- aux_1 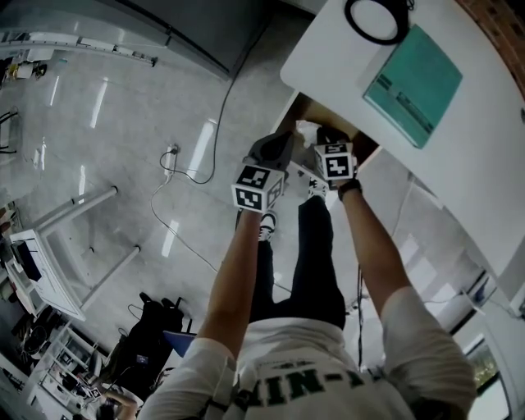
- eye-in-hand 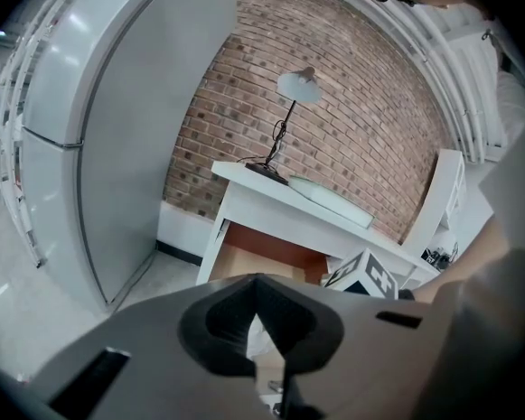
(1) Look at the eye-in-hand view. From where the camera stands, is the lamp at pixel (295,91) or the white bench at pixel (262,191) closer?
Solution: white bench
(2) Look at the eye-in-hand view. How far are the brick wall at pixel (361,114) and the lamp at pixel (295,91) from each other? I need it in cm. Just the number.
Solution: 68.1
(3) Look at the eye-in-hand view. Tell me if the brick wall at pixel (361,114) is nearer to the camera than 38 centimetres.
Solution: no
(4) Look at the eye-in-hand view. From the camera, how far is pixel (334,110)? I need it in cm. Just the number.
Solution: 65.3
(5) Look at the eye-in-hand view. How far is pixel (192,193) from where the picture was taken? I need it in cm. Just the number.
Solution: 72.4
